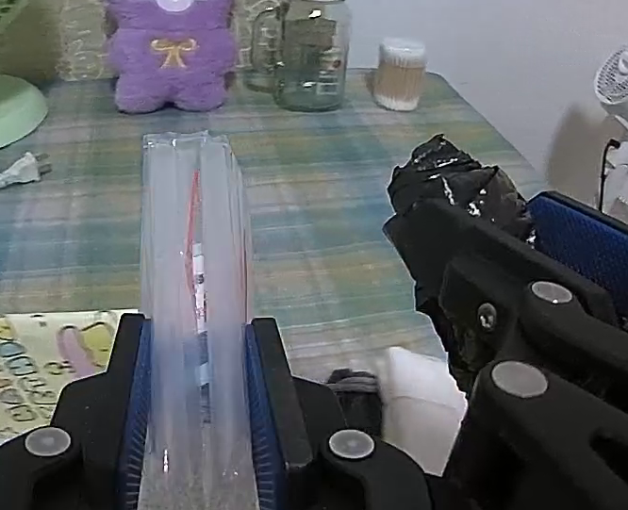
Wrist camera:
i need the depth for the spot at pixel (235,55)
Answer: 0.597 m
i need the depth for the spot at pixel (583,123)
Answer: 0.903 m
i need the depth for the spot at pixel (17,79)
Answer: 0.575 m
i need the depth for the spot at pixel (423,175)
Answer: 0.139 m
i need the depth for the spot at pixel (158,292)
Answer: 0.125 m
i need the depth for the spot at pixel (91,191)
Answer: 0.460 m
